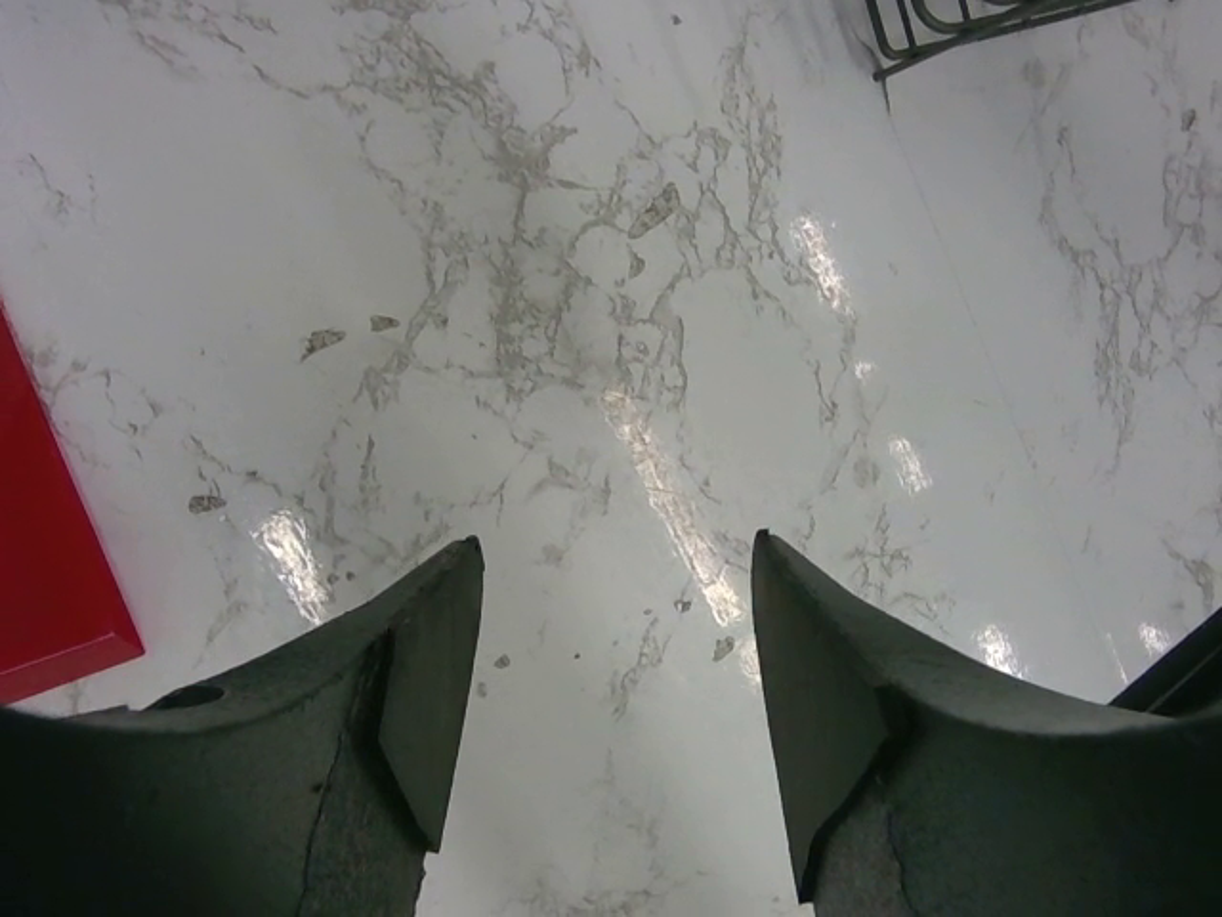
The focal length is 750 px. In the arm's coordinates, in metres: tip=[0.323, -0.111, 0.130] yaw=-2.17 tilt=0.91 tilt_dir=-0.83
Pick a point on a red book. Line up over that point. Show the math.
Red book: at (65, 621)
Going straight down, the gripper lands at: (522, 513)
Gap right in the image ~ -0.136 m
Gap up in the image ~ -0.028 m
Image right, in the arm's axes = (cos(yaw), sin(yaw)) = (cos(-2.17), sin(-2.17)) = (-0.564, -0.826)
Image up, in the arm's axes = (-sin(yaw), cos(yaw)) = (0.826, -0.564)
Move = gap right * image right + gap up * image up = -0.136 * (-0.564, -0.826) + (-0.028) * (0.826, -0.564) = (0.054, 0.128) m
New position = tip + move = (0.323, -0.111) + (0.054, 0.128) = (0.377, 0.017) m
Distance to move = sqrt(0.054**2 + 0.128**2) = 0.139 m
Lined up to begin with (within 0.02 m)? 0.139 >= 0.02, so no
